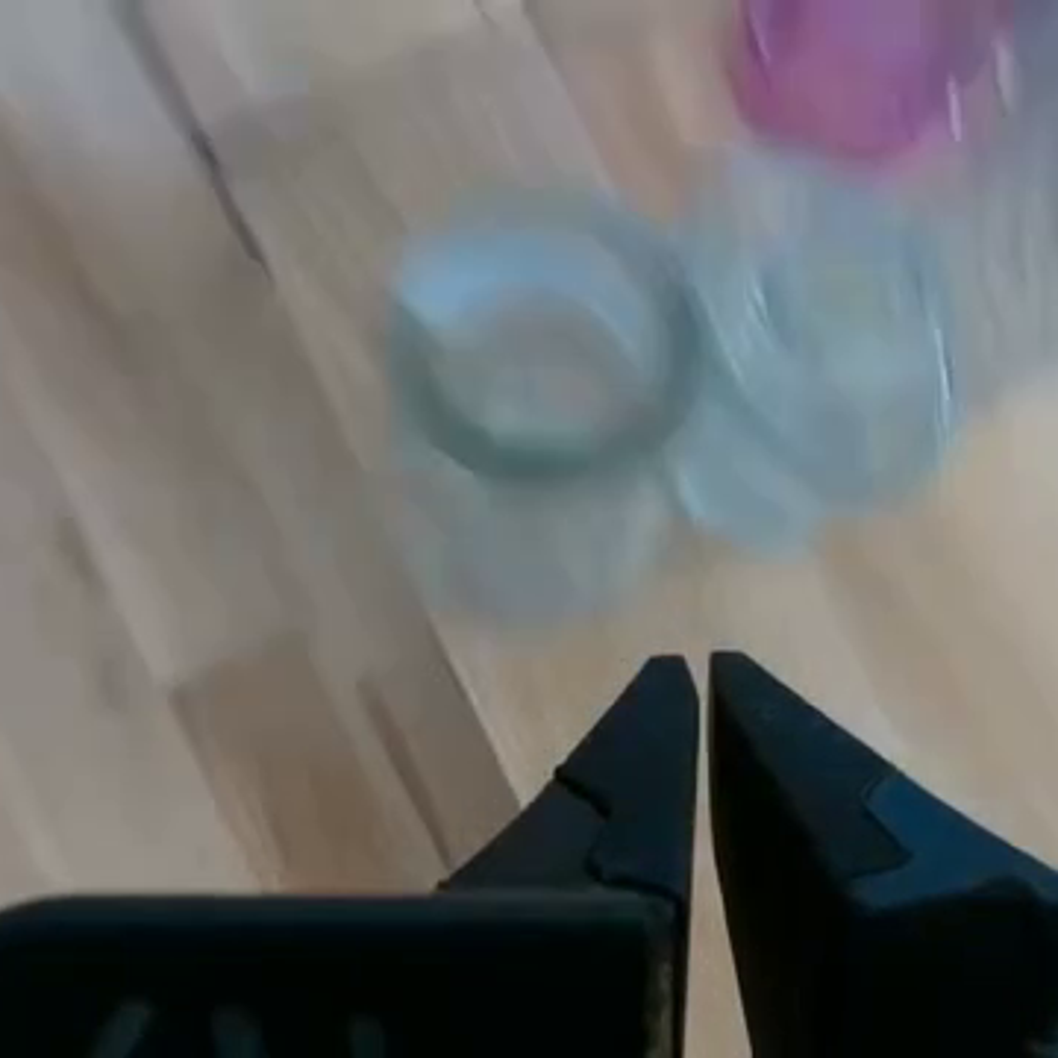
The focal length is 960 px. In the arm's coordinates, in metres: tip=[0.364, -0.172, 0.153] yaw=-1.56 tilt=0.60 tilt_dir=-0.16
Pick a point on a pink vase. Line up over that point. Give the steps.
Pink vase: pixel (847, 69)
Going straight down, the gripper lands at: (589, 728)
Offset right in the image ≈ 0.051 m
Offset up in the image ≈ 0.143 m
Image right, in the arm's axes = (cos(yaw), sin(yaw)) = (cos(-1.56), sin(-1.56)) = (0.011, -1.000)
Image up, in the arm's axes = (-sin(yaw), cos(yaw)) = (1.000, 0.011)
Move = offset right * image right + offset up * image up = 0.051 * (0.011, -1.000) + 0.143 * (1.000, 0.011) = (0.144, -0.049) m
Goal = tip + move = (0.364, -0.172) + (0.144, -0.049) = (0.508, -0.221) m
Length of the move = sqrt(0.144^2 + (-0.049)^2) = 0.152 m
Lined up already (within 0.02 m)? 0.152 >= 0.02, so no
